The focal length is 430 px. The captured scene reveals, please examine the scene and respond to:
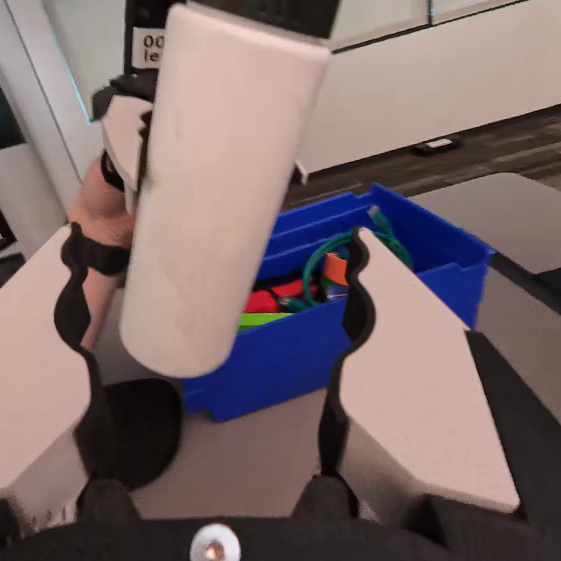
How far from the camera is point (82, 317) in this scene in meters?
0.102

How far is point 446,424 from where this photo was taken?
0.247 feet

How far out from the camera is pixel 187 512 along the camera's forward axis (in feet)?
1.127

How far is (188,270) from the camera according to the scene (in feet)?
0.664

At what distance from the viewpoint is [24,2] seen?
2121 millimetres

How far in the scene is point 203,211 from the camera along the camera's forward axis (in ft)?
0.608

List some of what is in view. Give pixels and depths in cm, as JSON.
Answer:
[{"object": "blue bin", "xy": [307, 357], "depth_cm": 39.6}]

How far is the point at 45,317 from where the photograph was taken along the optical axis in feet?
0.279

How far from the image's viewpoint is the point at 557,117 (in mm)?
3143
